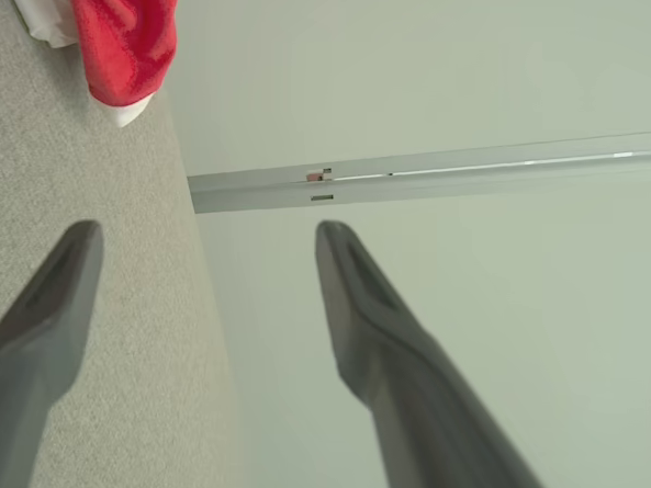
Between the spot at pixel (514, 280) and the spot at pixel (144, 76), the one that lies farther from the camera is the spot at pixel (514, 280).
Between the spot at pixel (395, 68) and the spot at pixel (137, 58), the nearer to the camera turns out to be the spot at pixel (137, 58).
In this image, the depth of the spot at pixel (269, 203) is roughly 86.4 centimetres.
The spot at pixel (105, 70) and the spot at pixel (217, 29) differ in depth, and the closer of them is the spot at pixel (105, 70).
